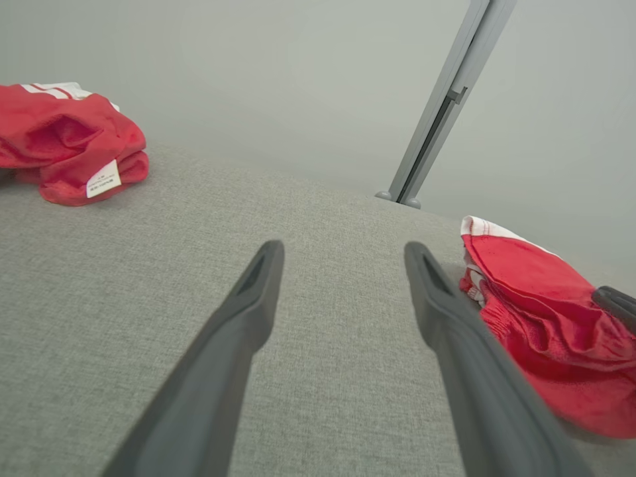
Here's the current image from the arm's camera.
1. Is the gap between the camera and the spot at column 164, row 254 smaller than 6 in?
no
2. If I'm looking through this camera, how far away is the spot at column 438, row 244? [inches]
14.3 in
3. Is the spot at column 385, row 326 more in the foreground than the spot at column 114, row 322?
no
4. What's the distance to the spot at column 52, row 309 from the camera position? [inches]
8.0 in
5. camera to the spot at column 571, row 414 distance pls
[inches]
7.6 in
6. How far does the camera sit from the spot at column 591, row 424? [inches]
7.4 in
